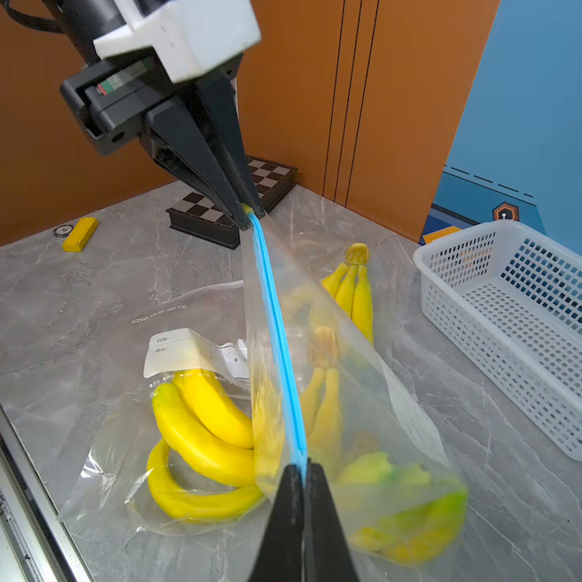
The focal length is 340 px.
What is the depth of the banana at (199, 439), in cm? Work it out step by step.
True size ≈ 12.6 cm
Opposite edges: (153, 400), (252, 485)
Size in pixels = sqrt((252 - 153)^2 + (485 - 400)^2) = 130 px
Depth = focal length * true size / size in pixels = 340 * 12.6 / 130 = 33.0 cm
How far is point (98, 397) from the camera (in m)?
0.435
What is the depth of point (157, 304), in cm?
55.2
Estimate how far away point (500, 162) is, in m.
0.585
